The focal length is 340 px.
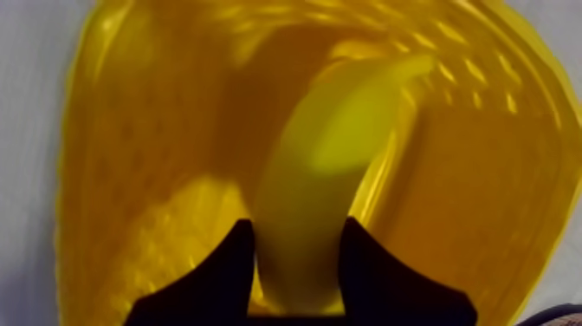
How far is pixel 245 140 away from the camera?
0.205m

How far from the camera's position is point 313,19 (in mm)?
179

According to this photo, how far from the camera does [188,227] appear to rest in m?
0.210

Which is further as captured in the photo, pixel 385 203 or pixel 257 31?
pixel 385 203

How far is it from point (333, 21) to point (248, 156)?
0.317 feet

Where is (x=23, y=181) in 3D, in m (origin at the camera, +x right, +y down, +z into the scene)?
(-0.224, 0.014, 0.215)

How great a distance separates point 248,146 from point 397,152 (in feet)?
0.312

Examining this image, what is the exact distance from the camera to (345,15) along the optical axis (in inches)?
6.96

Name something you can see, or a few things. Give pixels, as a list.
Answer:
- yellow banana (320, 191)

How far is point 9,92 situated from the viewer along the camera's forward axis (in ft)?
0.649

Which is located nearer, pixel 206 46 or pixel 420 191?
pixel 206 46

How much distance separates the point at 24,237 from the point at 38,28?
18.2 centimetres

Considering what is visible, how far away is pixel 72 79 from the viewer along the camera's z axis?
0.197 metres

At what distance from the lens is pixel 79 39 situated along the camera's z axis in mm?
191

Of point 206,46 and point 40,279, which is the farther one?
point 40,279

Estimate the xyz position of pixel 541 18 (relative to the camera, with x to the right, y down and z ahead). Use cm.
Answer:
(19.3, -11.3, 18.5)

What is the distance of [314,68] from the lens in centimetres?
19.3

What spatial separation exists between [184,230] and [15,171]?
0.169 meters
